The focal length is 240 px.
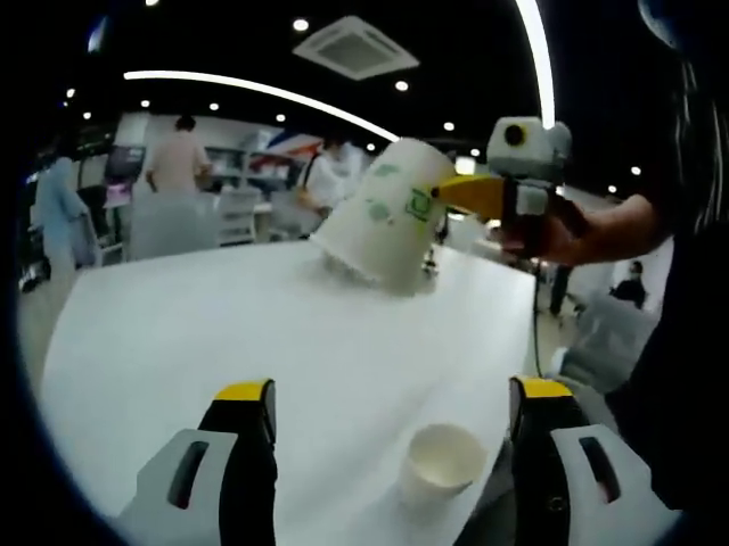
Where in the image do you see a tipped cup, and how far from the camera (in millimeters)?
(382, 216), 121 millimeters

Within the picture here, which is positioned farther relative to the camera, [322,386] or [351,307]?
[351,307]

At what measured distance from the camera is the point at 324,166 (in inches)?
55.77

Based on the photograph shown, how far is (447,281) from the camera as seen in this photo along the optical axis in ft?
3.483

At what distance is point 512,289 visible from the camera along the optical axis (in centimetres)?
114.6

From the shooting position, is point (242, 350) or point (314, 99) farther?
point (314, 99)

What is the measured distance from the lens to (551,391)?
0.081 metres

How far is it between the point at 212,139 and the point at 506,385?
17.739ft

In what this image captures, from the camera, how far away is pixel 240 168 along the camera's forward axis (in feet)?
12.793

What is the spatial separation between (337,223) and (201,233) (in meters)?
1.068

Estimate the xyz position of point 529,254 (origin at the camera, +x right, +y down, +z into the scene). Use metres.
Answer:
(0.148, -0.024, 0.220)

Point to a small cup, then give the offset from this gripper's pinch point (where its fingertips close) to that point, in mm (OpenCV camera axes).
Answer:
(441, 461), offset (49, 105, 34)

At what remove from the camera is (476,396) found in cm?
38.8

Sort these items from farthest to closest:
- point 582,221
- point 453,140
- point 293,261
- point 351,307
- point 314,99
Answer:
point 453,140 > point 314,99 > point 293,261 > point 351,307 > point 582,221

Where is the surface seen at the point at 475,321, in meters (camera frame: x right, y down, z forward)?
(0.275, 0.135, 0.706)

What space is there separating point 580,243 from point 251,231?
266.2 cm

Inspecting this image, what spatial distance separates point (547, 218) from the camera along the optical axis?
19.1 centimetres

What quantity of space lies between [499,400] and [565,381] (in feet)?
2.866

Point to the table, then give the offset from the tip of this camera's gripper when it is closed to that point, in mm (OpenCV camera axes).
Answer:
(206, 329), offset (-377, 59, 276)

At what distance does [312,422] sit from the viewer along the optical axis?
28.3 cm
